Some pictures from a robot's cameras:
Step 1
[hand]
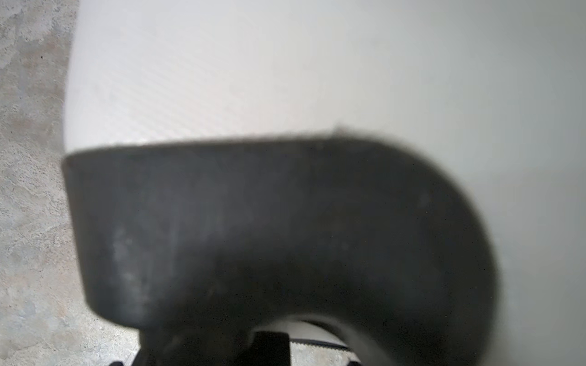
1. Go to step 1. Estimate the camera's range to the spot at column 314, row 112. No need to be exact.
approximately 5 centimetres
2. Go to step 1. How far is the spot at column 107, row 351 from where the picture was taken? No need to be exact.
approximately 26 centimetres
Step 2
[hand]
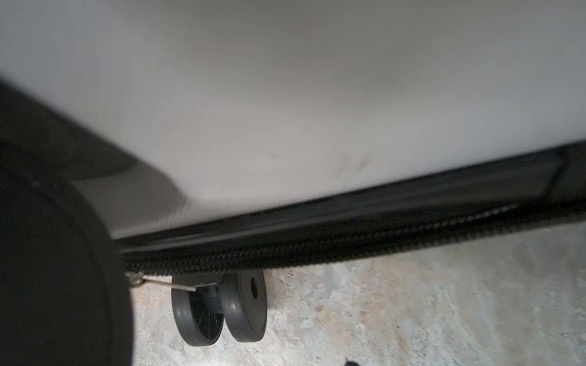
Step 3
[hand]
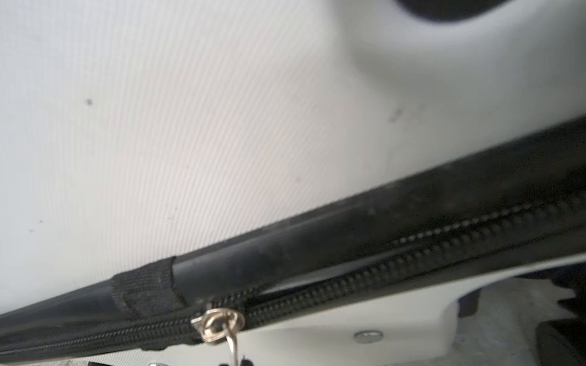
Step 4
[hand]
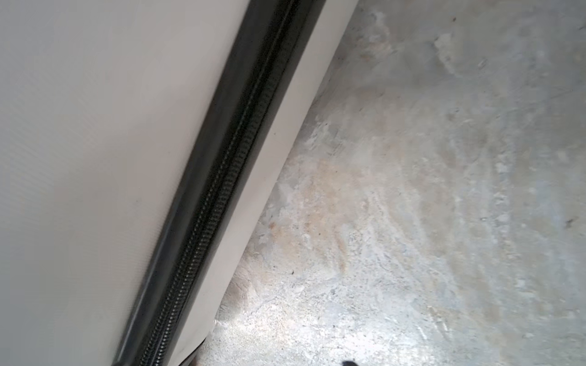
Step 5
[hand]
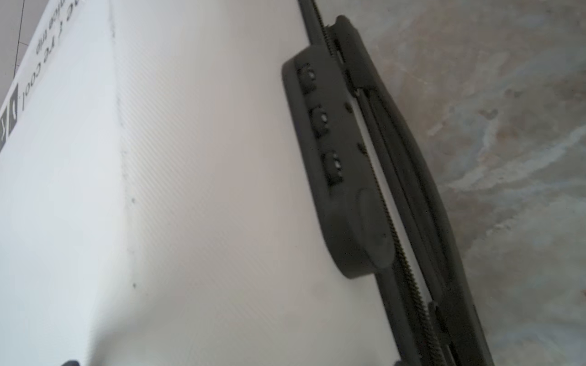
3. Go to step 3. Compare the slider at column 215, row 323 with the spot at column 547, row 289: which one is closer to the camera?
the slider at column 215, row 323
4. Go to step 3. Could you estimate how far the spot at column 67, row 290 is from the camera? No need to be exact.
approximately 9 centimetres
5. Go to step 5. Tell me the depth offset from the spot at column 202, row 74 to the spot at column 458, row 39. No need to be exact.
approximately 15 centimetres
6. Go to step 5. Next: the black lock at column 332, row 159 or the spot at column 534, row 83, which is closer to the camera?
the black lock at column 332, row 159
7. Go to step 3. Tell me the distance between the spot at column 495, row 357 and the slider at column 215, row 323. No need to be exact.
approximately 15 centimetres
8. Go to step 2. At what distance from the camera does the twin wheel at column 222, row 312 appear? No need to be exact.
approximately 18 centimetres
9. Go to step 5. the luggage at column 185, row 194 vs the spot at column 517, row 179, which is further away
the spot at column 517, row 179
